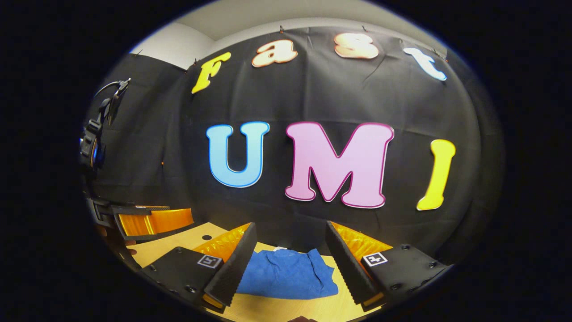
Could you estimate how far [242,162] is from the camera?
601 millimetres

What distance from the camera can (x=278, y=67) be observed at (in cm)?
48.3

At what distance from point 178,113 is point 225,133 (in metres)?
0.443

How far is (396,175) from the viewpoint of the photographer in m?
0.398

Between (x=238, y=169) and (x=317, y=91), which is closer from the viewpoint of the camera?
(x=317, y=91)

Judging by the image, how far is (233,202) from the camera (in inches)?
25.78

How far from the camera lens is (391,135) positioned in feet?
1.240

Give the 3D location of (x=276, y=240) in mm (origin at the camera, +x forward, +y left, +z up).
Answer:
(614, 52, -423)

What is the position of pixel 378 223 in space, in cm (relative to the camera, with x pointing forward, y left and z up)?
(43.9, -36.3, -26.4)

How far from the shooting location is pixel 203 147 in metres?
0.671

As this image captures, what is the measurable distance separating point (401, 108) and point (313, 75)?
35.6 cm

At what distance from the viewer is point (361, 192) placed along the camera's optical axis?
443 millimetres

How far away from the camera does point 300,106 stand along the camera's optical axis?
0.488 metres

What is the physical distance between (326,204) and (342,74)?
22.06 inches

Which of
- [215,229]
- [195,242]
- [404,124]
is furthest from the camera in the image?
[215,229]

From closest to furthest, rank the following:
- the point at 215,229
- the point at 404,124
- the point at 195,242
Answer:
the point at 404,124, the point at 195,242, the point at 215,229

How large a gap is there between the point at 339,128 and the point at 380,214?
398 mm

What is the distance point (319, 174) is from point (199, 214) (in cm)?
81.9

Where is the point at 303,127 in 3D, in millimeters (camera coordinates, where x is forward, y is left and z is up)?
(483, -57, 149)

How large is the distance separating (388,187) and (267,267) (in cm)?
55.7

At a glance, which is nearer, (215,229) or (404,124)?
(404,124)

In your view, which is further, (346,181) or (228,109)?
(228,109)

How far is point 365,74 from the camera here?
371 mm
